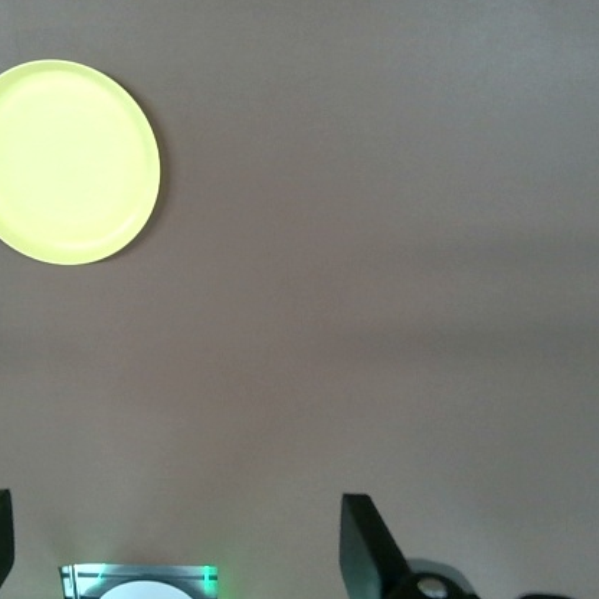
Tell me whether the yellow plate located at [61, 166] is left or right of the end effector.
left
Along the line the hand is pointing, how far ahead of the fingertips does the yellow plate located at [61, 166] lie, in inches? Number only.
15.2
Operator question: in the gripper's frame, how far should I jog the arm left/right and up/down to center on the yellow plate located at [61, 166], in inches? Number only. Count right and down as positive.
-5.4, -5.8
